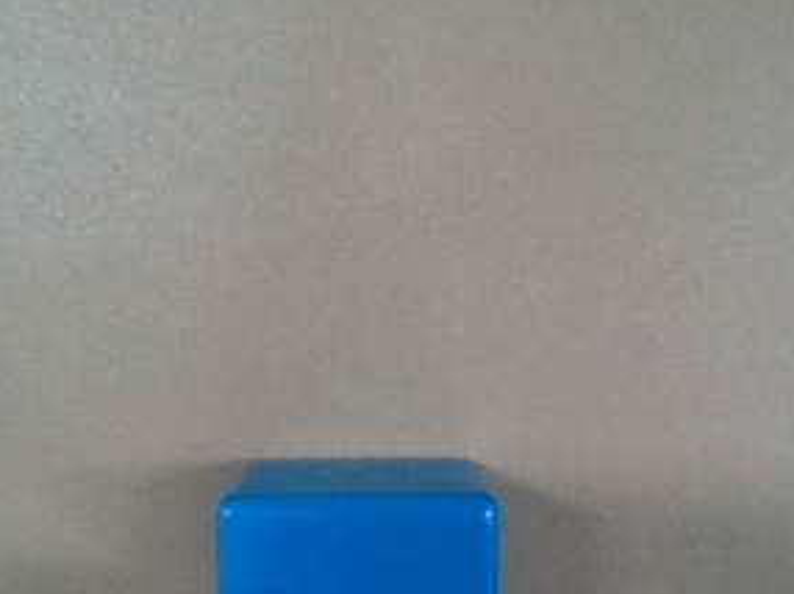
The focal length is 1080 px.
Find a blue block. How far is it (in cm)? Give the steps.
Position in the image: (317, 534)
Edge pixels: (217, 539), (497, 533)
Size in pixels = √((497 - 217)² + (539 - 533)²) = 280 px
Actual size ≈ 4.8 cm
Distance = focal length × actual size / size in pixels = 1080 × 4.8 / 280 = 18.5 cm
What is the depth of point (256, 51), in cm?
22.2
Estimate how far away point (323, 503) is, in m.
0.186
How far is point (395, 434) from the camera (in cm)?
23.3
